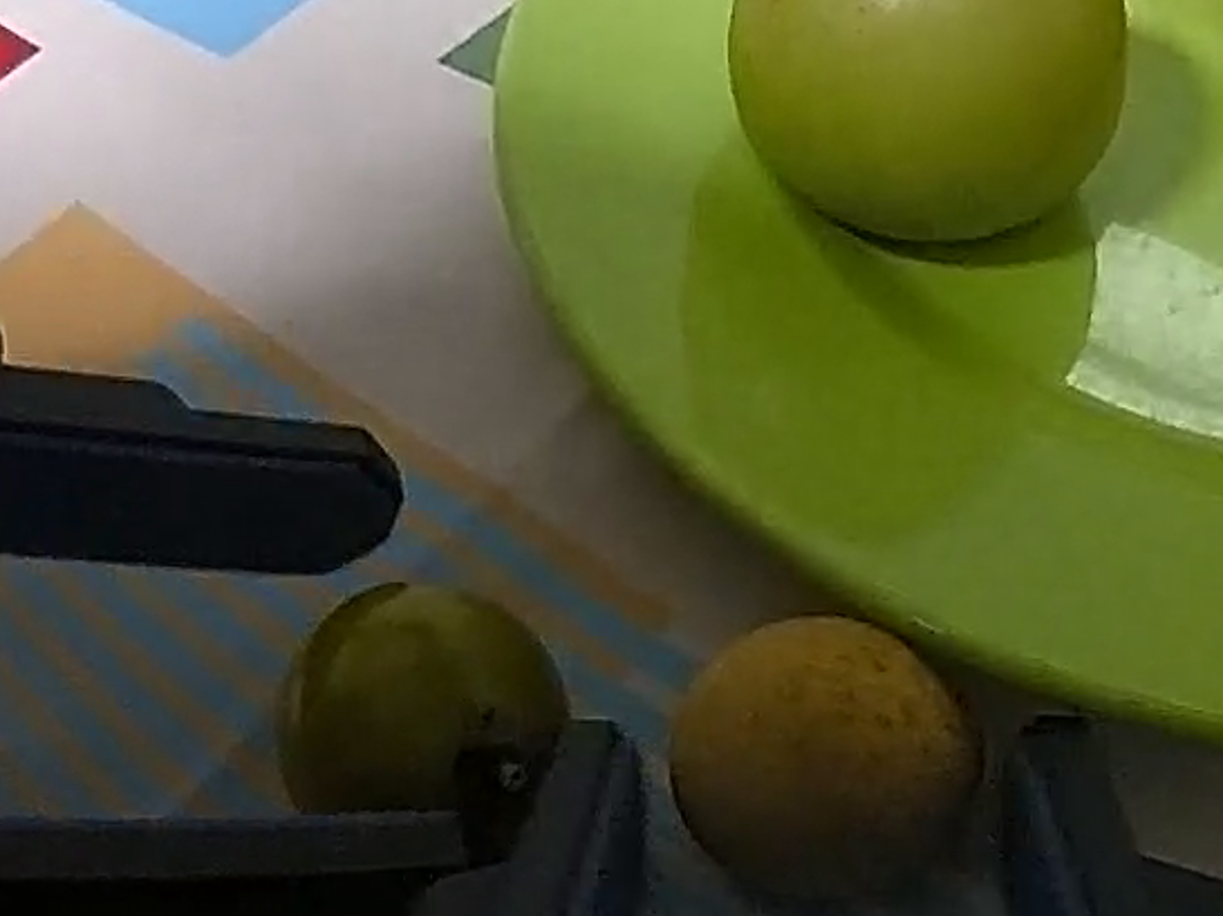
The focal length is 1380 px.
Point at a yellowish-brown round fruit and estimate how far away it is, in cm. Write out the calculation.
Location: (829, 760)
Edge pixels: (715, 657), (926, 867)
Size in pixels = √((926 − 715)² + (867 − 657)²) = 298 px
Real size ≈ 2.7 cm
Depth = focal length × real size ÷ size in pixels = 1380 × 2.7 ÷ 298 = 12.5 cm
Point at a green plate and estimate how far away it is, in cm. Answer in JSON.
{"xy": [1105, 455], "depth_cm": 14.8}
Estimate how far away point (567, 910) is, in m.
0.09
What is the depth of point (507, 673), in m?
0.12
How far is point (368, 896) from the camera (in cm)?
10.3
